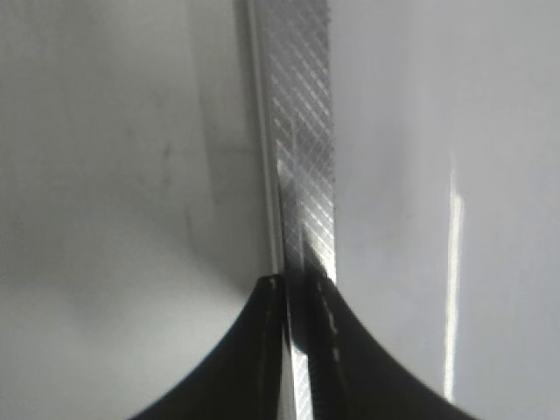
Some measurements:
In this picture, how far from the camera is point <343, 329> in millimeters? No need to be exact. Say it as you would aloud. Eighty-eight millimetres
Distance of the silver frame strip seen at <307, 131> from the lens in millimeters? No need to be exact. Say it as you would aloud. One hundred fourteen millimetres
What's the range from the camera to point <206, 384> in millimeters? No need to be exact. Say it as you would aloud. Seventy millimetres
